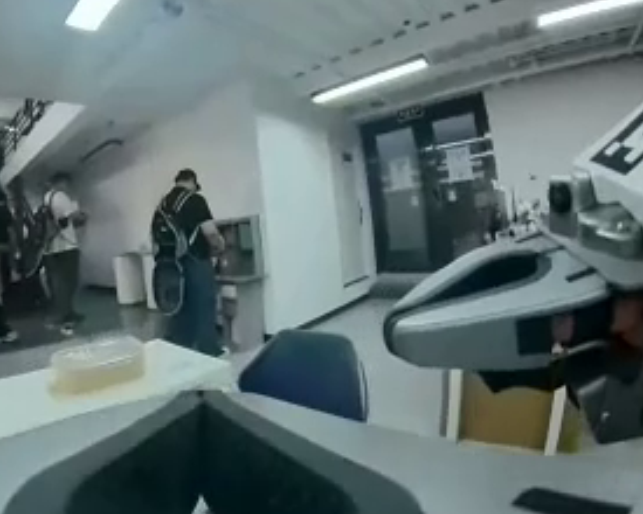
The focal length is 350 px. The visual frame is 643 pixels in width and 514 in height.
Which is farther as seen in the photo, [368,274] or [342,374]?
[368,274]

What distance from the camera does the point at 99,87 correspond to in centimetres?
270.7

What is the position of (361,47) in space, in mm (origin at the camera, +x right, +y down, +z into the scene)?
(522, -2111, 3407)

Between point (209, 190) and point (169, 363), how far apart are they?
3412 millimetres

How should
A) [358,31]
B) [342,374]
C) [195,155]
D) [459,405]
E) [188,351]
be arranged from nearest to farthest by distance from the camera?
[188,351] < [342,374] < [459,405] < [358,31] < [195,155]

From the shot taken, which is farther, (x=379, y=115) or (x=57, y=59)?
(x=379, y=115)

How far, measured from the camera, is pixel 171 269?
2514 millimetres

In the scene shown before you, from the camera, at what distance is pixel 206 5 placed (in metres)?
1.938

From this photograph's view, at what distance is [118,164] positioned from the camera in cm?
453.7

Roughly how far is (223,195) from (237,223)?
1.297 feet

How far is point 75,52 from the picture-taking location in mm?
2241

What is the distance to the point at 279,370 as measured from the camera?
1.229 m

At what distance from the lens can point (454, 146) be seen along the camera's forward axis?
479.4 centimetres

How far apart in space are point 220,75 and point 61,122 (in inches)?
80.51

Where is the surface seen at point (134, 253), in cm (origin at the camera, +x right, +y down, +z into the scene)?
(-240.8, -0.6, 417.1)

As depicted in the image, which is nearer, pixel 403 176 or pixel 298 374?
pixel 298 374

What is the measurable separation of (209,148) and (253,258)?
1379 millimetres

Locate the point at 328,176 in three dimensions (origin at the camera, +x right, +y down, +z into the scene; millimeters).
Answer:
(113, -1009, 4507)

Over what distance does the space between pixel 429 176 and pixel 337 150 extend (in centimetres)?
133.2

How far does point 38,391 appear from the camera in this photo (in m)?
0.459

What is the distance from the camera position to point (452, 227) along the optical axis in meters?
5.005

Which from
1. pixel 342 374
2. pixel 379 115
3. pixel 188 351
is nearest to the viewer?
pixel 188 351

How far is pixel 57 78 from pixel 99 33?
0.738m
